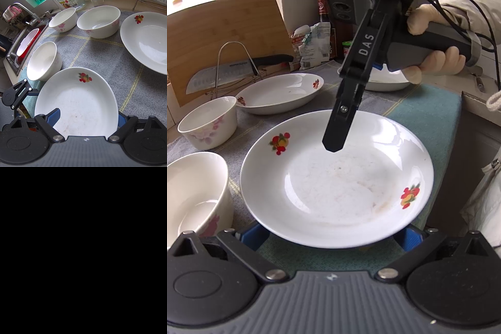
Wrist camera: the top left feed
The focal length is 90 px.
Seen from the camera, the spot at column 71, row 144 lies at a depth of 0.049m.
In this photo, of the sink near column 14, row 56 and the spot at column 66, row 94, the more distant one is the sink near column 14, row 56.
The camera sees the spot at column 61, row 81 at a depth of 0.176m.
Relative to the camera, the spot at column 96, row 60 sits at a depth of 0.210m.
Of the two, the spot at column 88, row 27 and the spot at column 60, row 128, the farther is the spot at column 88, row 27.
